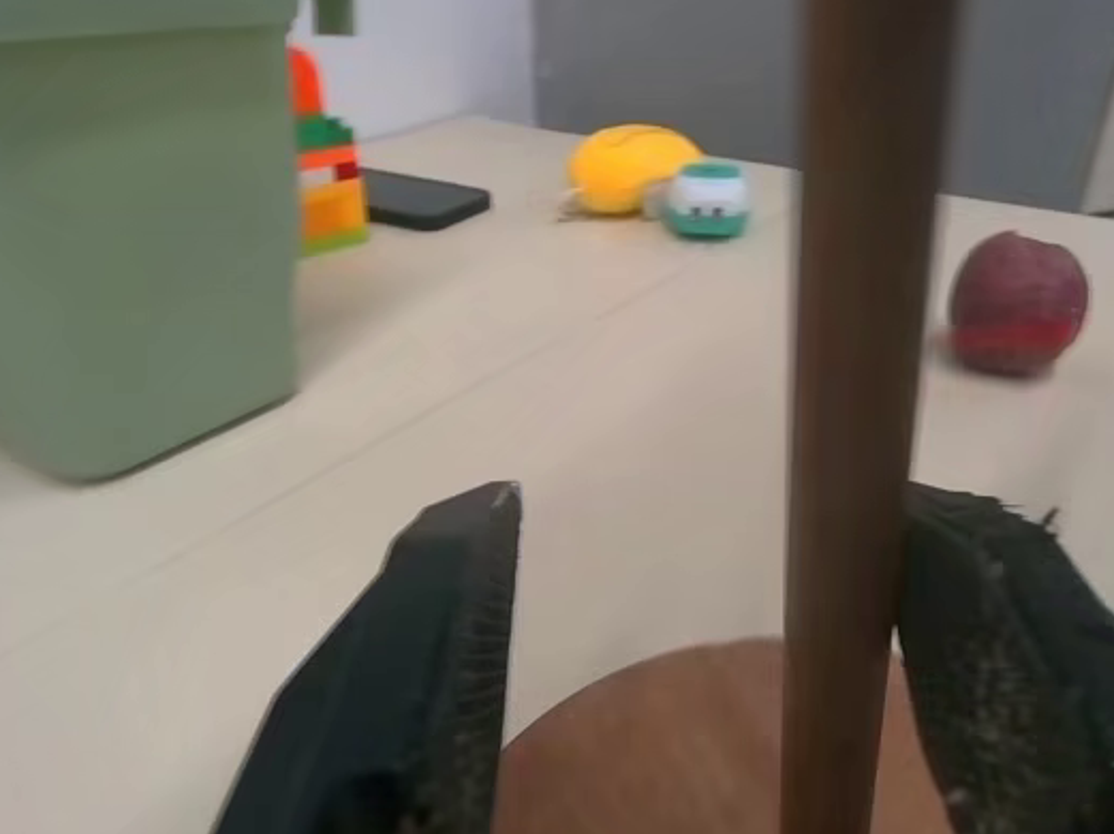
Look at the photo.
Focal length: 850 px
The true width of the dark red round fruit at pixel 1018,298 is 5.0 cm.
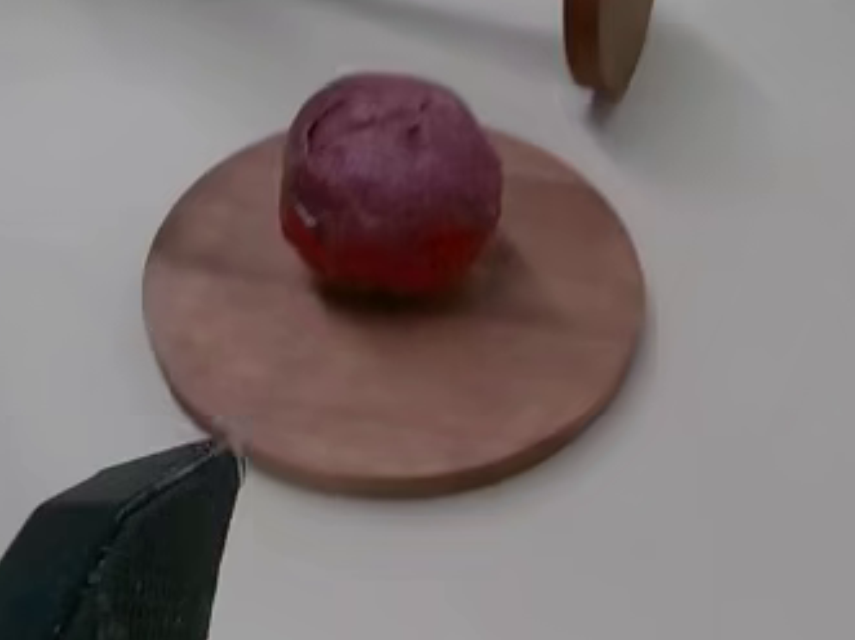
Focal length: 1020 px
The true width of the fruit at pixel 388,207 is 5.5 cm.
